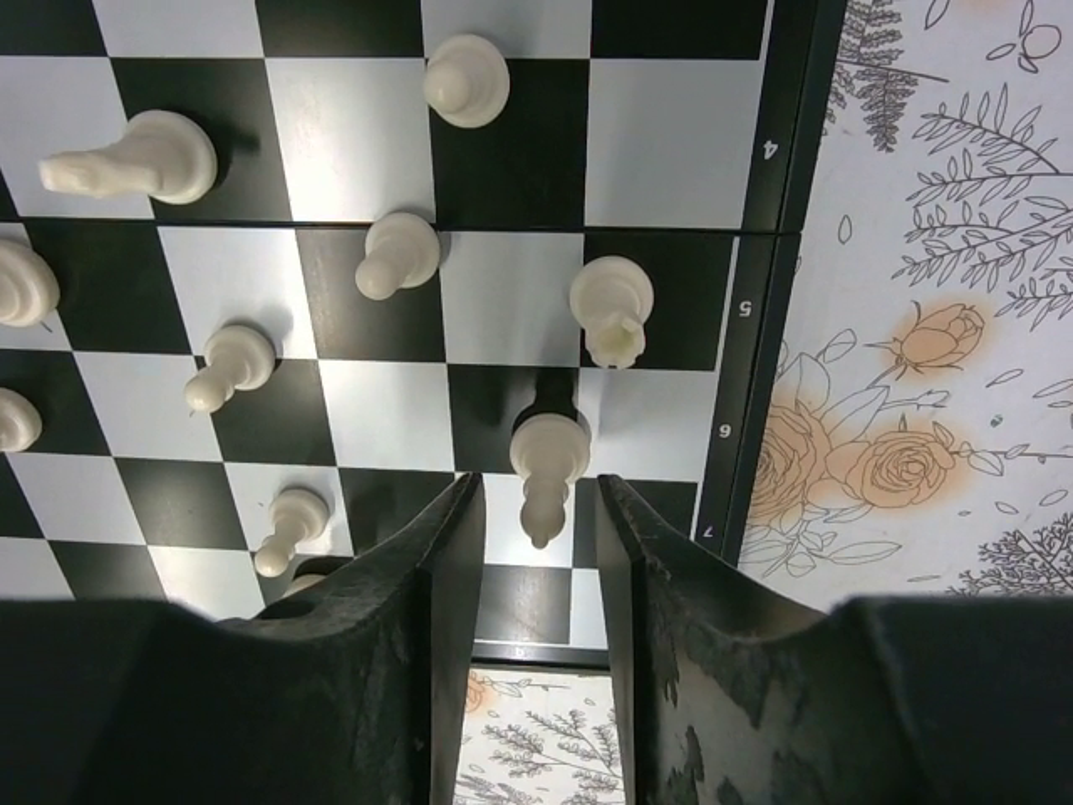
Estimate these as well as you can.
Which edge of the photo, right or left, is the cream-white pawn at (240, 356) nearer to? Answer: left
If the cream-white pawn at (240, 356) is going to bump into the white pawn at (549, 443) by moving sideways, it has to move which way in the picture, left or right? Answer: right
